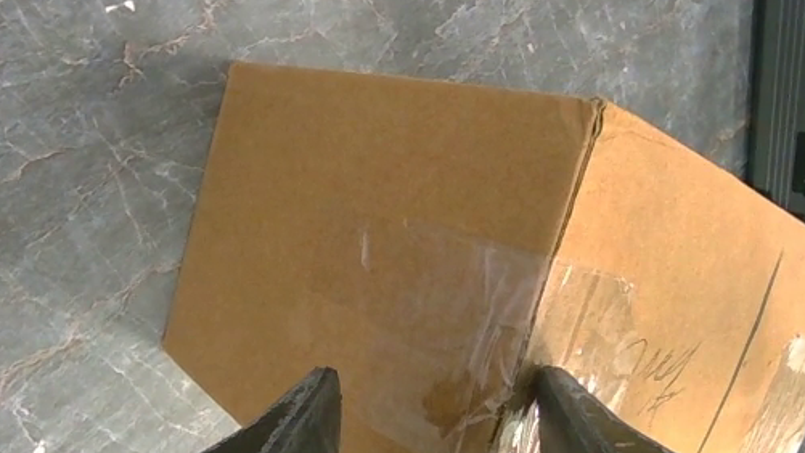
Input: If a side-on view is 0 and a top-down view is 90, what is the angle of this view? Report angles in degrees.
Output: about 50°
